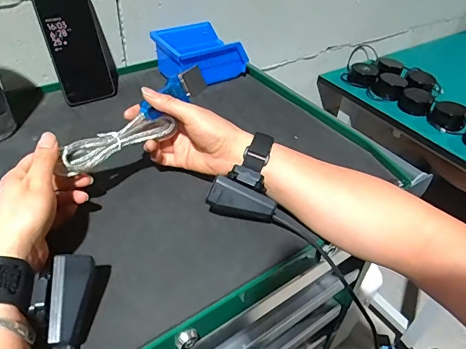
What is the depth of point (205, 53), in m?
0.630
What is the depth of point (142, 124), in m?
0.408
